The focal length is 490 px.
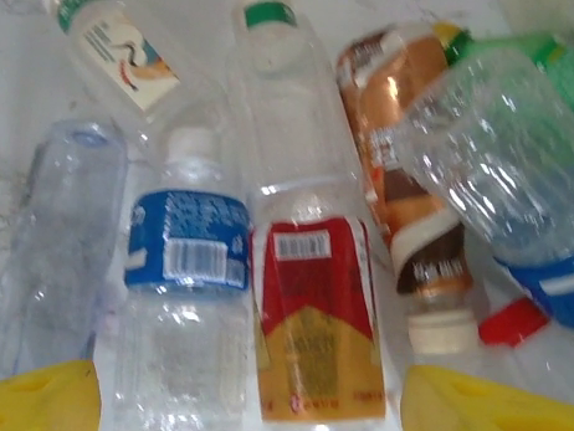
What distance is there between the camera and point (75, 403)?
3.18 inches

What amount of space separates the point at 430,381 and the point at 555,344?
181mm

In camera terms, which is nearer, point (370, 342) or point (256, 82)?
point (370, 342)

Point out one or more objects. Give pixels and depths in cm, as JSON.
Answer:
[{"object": "blue-label bottle", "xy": [179, 319], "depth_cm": 21.7}, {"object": "red-and-gold-label bottle", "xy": [317, 319], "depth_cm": 21.6}]

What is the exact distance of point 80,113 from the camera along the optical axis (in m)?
0.328

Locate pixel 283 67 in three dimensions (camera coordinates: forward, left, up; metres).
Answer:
(0.255, 0.002, 0.078)

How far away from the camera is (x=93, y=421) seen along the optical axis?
91mm

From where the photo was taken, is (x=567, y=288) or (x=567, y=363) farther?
(x=567, y=363)

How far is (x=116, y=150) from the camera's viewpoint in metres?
0.306

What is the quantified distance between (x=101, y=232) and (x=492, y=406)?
0.262 m

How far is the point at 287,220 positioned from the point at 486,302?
11.0 cm

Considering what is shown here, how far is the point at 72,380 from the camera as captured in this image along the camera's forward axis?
8.0 cm

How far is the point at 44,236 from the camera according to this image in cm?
26.9

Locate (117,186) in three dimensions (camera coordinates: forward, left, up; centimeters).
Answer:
(30.5, 10.9, 1.8)

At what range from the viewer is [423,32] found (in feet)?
0.814

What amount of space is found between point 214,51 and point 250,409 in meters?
0.230

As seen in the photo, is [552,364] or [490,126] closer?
[490,126]

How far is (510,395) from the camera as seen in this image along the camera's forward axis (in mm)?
80
